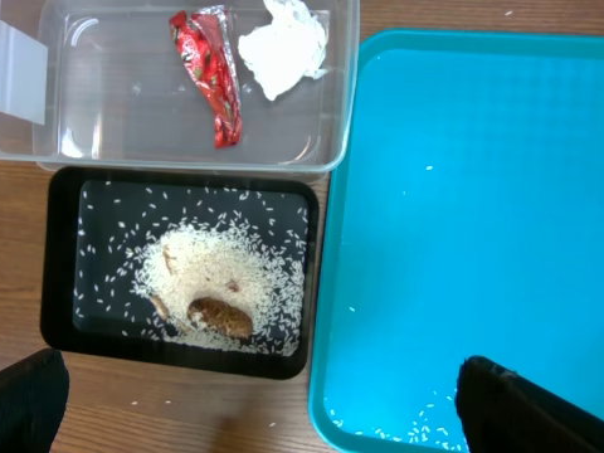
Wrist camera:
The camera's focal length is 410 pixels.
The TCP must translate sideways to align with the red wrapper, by 6.5 centimetres left.
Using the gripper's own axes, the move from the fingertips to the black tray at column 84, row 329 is 19.4 centimetres left, 22.2 centimetres down and 27.8 centimetres forward.
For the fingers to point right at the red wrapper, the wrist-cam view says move up.
